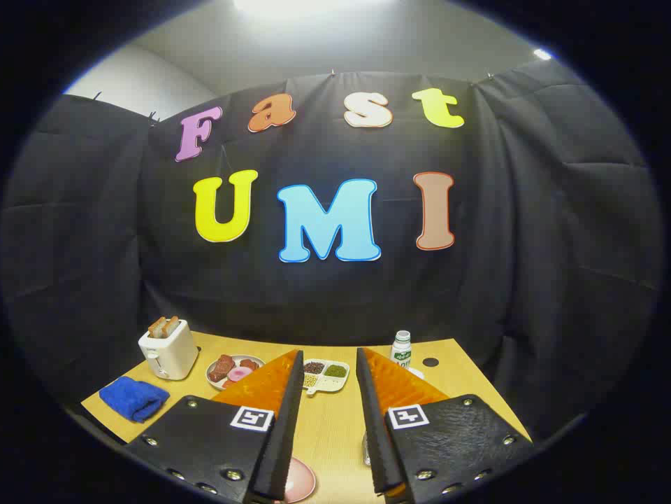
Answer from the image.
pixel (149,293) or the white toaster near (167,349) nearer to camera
The white toaster near (167,349), I think.
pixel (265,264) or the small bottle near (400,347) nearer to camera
The small bottle near (400,347), I think.
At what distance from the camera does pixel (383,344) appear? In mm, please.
That's 810 millimeters.
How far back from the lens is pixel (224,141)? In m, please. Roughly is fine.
Maybe 0.71 meters.
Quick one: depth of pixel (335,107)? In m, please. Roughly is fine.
Roughly 0.70 meters from the viewpoint.
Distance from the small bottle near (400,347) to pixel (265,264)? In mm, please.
Looks like 542 millimeters.
